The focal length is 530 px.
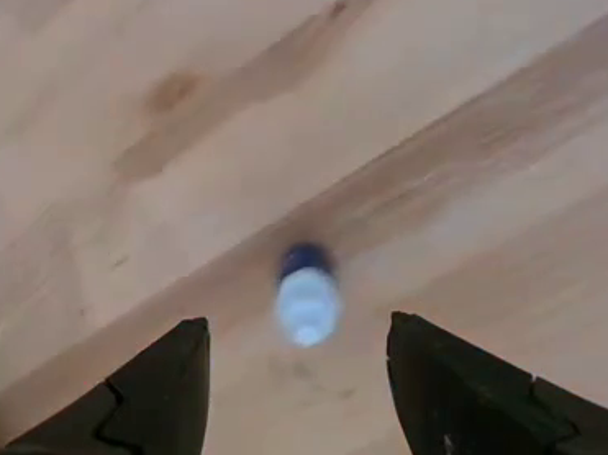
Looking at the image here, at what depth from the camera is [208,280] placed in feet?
0.619

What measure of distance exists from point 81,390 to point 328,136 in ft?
0.449

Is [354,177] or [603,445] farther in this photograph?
[354,177]

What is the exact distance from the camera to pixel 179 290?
18.9cm

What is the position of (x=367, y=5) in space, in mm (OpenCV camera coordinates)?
(19, -67, 164)

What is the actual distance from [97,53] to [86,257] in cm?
7.1

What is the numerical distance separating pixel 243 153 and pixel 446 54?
0.070m

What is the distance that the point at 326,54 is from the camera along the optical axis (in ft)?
0.547

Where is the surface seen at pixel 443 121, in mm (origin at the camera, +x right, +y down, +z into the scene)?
(43, -33, 174)

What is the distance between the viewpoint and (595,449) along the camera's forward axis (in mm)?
59

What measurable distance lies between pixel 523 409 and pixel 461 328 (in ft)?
0.428

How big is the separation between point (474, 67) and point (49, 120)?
0.451ft

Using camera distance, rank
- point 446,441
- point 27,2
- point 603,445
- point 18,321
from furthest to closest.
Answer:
point 18,321 > point 27,2 > point 446,441 > point 603,445

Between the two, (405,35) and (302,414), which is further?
(302,414)

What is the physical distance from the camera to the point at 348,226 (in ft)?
0.600

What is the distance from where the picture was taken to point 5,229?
180mm

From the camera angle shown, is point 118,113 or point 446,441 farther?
point 118,113

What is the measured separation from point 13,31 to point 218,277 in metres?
0.105

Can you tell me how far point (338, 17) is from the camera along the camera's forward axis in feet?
0.538

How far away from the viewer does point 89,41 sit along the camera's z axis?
0.533 feet

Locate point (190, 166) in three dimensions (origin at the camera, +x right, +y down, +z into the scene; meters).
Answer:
(-0.038, -0.021, 0.176)

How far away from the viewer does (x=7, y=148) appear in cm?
17.1

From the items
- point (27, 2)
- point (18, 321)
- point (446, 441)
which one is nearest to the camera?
point (446, 441)
